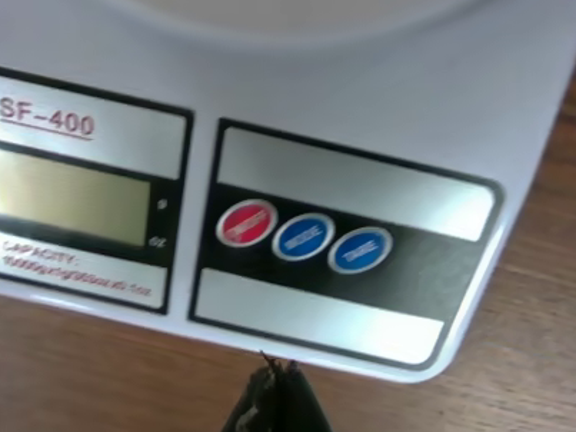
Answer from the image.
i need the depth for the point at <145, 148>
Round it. Roughly 0.11 meters.
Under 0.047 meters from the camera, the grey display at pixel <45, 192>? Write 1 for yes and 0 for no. 0
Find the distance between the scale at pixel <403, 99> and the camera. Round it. Roughly 0.10 meters.
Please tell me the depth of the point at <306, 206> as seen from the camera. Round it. Roughly 0.11 meters.
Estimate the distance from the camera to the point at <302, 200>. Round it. Roughly 0.11 meters.
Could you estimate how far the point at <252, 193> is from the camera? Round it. Roughly 0.11 meters.
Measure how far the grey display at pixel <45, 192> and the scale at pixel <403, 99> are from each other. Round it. Roughly 0.09 meters.
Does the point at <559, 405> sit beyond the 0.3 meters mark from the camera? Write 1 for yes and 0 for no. 0
